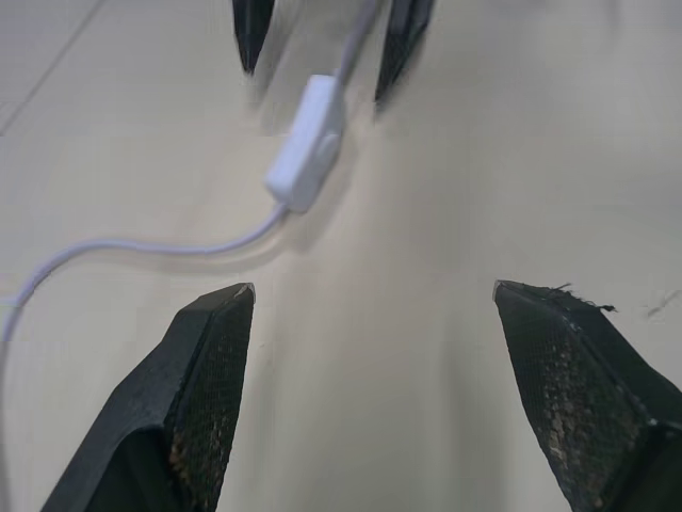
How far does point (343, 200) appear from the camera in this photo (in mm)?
187

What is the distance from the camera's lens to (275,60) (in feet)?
0.76

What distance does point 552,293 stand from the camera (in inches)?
3.25

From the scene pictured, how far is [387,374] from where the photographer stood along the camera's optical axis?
0.502 feet

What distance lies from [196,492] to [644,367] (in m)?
0.07

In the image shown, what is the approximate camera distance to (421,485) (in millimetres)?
134

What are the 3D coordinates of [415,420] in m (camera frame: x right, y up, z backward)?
(0.025, -0.056, -0.144)

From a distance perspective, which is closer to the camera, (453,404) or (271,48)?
(453,404)

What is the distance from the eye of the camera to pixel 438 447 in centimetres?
13.8

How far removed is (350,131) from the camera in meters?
0.20

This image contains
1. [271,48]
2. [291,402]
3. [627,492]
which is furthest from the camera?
[271,48]

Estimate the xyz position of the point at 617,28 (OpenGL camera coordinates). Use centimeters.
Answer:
(12.9, 10.7, -19.3)

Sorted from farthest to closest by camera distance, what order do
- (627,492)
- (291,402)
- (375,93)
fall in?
(375,93) > (291,402) > (627,492)

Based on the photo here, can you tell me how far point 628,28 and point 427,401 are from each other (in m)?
0.19

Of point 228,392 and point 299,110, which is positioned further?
point 299,110

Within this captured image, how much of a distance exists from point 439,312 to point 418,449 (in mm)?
49

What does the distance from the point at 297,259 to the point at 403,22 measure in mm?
106

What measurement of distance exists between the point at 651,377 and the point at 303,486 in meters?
0.11

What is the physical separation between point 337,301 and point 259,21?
0.455 feet

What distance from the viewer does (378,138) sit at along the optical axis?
0.642ft

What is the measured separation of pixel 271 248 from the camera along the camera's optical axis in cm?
18.6

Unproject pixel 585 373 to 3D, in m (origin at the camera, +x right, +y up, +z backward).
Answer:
(0.040, -0.019, -0.067)
